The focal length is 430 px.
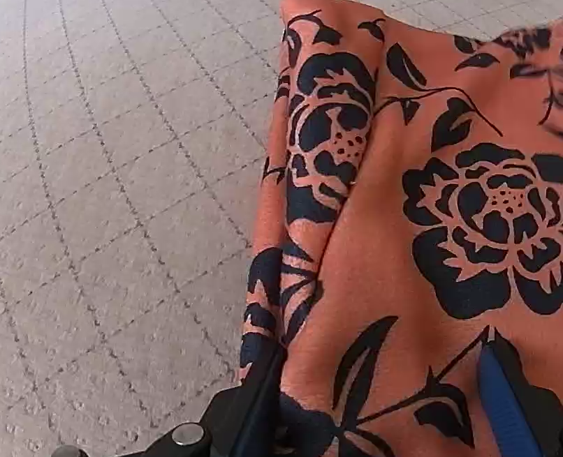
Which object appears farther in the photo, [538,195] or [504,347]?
[538,195]

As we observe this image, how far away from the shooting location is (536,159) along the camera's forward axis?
146 millimetres

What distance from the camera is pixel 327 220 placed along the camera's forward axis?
123mm

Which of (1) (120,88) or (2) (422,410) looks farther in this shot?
(1) (120,88)

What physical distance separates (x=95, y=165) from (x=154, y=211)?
4.7 cm

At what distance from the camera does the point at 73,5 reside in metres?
0.303

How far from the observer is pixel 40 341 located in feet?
0.485

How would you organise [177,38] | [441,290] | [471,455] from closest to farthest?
[471,455]
[441,290]
[177,38]

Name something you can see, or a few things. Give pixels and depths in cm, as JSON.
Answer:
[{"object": "orange flowered cloth", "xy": [492, 210], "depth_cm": 13.4}, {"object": "bed", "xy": [30, 126], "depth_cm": 21.8}]

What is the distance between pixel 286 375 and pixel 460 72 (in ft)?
0.472

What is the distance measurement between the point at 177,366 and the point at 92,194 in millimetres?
93

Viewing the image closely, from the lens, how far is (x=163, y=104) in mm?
226

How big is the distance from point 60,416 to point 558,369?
0.555ft

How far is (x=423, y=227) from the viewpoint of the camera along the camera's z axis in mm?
129

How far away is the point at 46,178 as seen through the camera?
0.195m

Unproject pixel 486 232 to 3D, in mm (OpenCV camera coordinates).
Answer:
(67, 1, 130)

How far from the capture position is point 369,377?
101 mm

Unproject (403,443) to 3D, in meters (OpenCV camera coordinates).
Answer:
(0.027, 0.052, 0.092)
